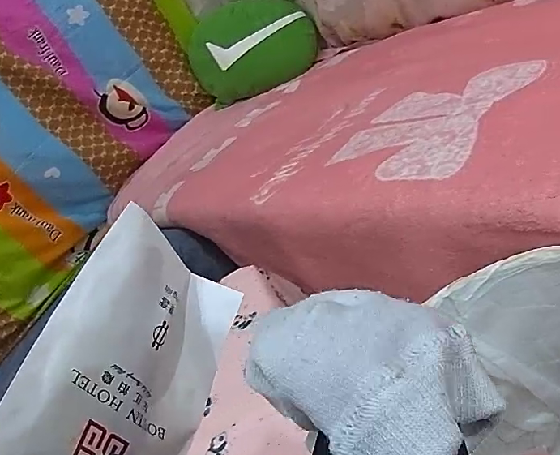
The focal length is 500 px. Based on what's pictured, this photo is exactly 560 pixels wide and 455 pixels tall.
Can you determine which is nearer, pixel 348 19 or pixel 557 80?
pixel 557 80

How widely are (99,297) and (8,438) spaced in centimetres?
4.8

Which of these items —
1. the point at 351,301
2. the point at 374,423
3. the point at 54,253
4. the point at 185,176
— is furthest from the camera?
the point at 54,253

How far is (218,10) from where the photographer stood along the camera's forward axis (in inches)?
52.84

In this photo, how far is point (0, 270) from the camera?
103.4 cm

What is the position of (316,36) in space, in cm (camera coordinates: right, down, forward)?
(7.7, -52.3, 130.4)

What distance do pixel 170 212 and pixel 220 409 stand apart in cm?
57.0

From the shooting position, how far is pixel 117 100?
3.995ft

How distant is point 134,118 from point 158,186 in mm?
288

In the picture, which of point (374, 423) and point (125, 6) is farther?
point (125, 6)

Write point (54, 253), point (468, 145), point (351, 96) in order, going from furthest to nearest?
point (54, 253) → point (351, 96) → point (468, 145)

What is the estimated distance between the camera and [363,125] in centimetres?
67.3

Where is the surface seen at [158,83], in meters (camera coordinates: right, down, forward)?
(-0.337, -0.392, 1.298)

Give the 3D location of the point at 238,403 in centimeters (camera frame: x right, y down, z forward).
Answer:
(-3.9, 14.9, 41.6)

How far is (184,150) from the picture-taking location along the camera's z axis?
121.2 centimetres

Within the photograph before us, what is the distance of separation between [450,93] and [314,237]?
0.841ft

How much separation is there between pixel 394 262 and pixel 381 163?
109 millimetres

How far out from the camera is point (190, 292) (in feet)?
0.53

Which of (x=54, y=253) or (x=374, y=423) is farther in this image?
(x=54, y=253)

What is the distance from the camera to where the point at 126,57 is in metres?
1.23

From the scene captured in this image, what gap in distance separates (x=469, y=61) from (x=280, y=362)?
684mm

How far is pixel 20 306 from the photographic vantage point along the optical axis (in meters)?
1.07

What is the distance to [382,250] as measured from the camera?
50.3cm
